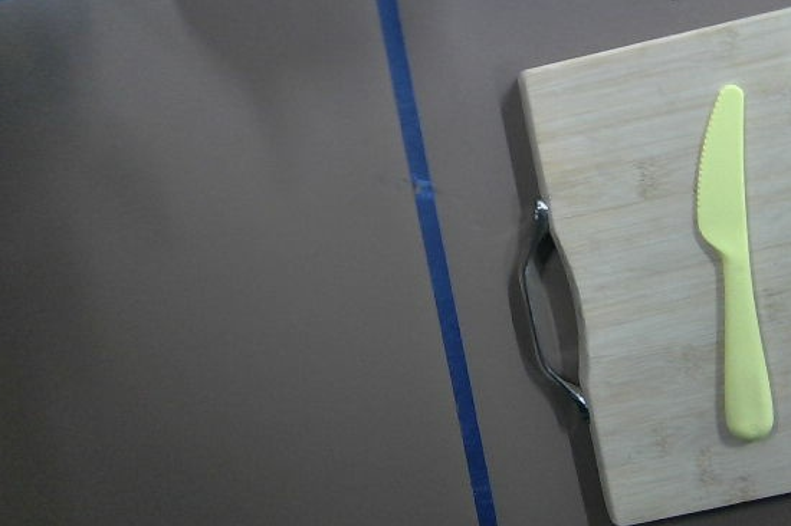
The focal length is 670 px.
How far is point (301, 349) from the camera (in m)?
0.34
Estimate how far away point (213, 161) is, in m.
0.33
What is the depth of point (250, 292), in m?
0.34
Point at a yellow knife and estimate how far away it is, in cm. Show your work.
Position in the image: (719, 184)
Edge pixels: (715, 102), (746, 438)
Size in pixels = sqrt((746 - 715)**2 + (438 - 102)**2) = 337 px
Physical size ~ 16.5 cm
Distance = focal length * physical size / size in pixels = 670 * 16.5 / 337 = 32.8 cm
